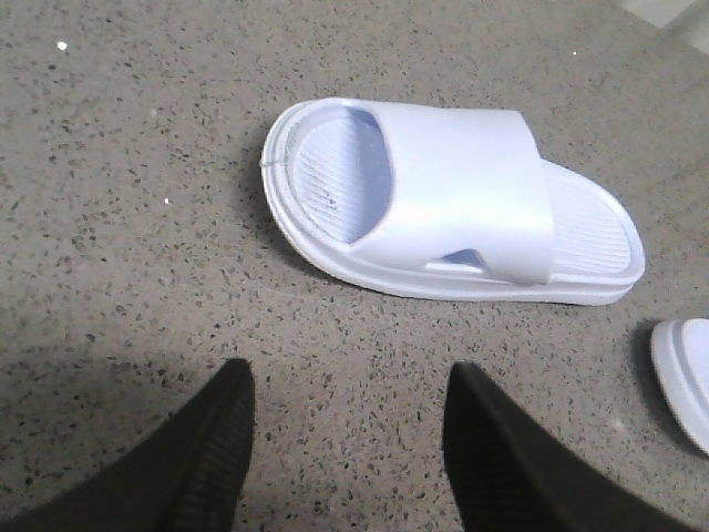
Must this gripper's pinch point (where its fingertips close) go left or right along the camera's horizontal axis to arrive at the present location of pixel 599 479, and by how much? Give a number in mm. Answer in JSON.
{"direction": "right", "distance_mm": 34}

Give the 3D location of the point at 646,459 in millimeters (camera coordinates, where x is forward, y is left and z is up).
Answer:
(293, -155, -114)

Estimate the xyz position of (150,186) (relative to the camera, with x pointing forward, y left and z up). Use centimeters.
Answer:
(21.7, 8.1, 2.3)

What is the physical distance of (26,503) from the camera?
0.157 meters

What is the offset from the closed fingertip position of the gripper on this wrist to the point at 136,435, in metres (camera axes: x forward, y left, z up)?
(0.062, 0.070, -0.029)

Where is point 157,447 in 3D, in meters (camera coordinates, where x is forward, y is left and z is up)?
(0.077, 0.028, -0.029)

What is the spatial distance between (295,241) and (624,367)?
21.7cm

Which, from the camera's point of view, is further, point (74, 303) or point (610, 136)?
point (610, 136)

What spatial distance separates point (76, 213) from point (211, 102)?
0.081 m

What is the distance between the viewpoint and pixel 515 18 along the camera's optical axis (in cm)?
42.7

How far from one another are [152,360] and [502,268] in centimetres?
14.7

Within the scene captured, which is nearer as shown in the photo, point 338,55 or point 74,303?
point 74,303

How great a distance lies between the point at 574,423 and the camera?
277mm

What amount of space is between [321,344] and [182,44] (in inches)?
5.99

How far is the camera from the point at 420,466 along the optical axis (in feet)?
0.736

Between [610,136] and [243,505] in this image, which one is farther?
[610,136]

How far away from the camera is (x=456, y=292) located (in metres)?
0.256

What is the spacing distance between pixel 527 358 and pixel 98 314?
0.660ft

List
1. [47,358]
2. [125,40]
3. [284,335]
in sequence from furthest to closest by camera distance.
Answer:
[125,40] > [284,335] > [47,358]

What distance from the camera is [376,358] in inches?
9.25

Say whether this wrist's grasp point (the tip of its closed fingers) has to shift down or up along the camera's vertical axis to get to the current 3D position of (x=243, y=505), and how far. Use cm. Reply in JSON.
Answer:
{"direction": "down", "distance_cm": 5.5}

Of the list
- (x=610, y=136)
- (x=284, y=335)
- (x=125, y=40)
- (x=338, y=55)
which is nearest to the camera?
(x=284, y=335)

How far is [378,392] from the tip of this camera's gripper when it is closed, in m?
0.117

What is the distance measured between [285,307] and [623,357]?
0.210 metres

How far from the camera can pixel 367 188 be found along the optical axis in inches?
9.38

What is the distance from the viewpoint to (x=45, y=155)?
20.1cm

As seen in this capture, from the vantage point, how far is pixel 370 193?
0.236 metres
